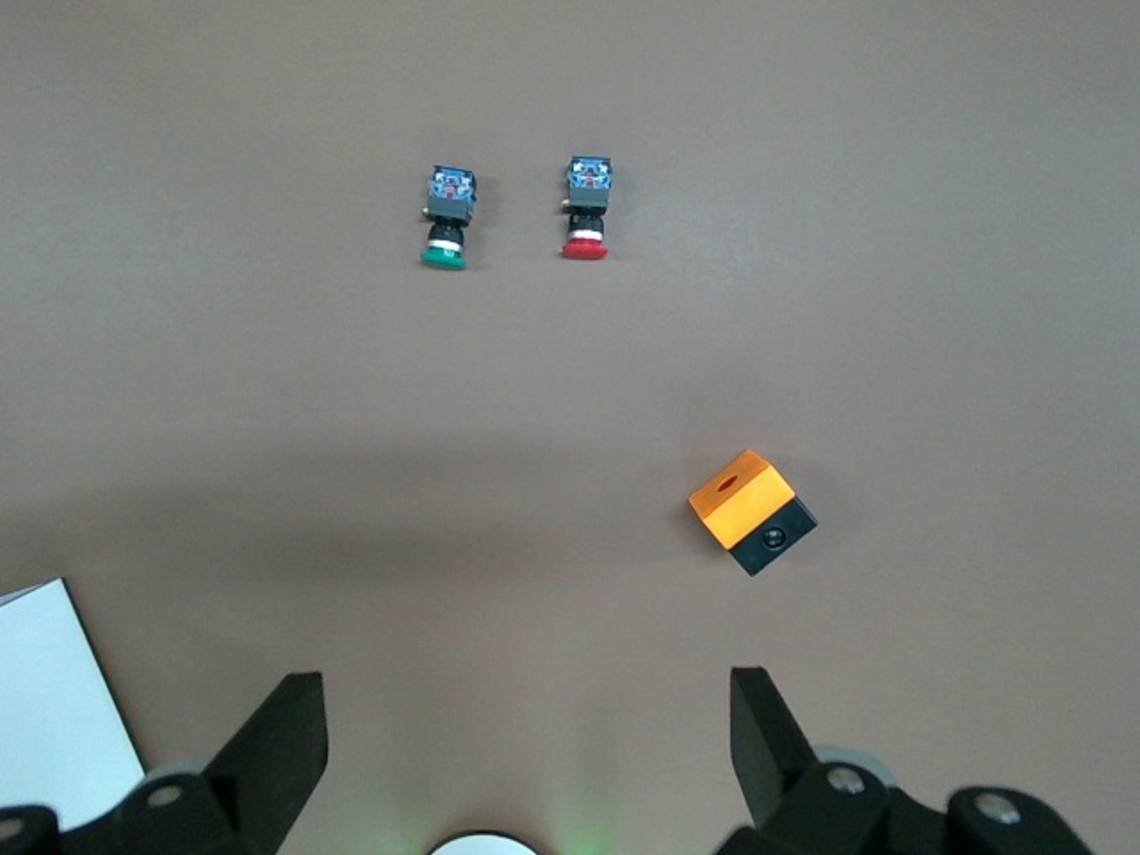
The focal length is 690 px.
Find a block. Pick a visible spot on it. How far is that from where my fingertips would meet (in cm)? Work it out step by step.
Where the fingertips would meet: pixel (529, 681), depth ≈ 16.4 cm
Block: pixel (750, 508), depth ≈ 55.5 cm
Ahead = object depth - fingertip depth = 55.5 - 16.4 = 39.1 cm
Right of the fingertips ≈ 15.3 cm
Down from the fingertips ≈ 0.3 cm
Straight-line distance = sqrt(ahead^2 + right^2 + down^2) = sqrt(39.1^2 + 15.3^2 + 0.3^2) = 42.0 cm
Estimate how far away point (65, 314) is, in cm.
60.4
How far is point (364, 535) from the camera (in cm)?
63.6
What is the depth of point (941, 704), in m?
0.661
